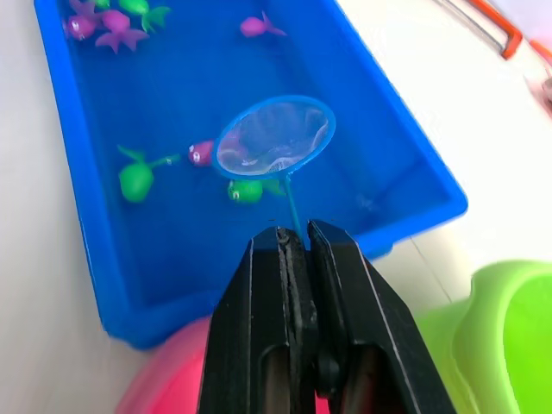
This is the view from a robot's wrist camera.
The range from the camera to point (378, 307) is 6.2 cm.
The estimated depth of point (379, 298) from the camera is 6.3 cm.
Measured from the camera, point (448, 194) is 20.6 cm away.
In camera coordinates, point (283, 42) has a depth of 30.0 cm.
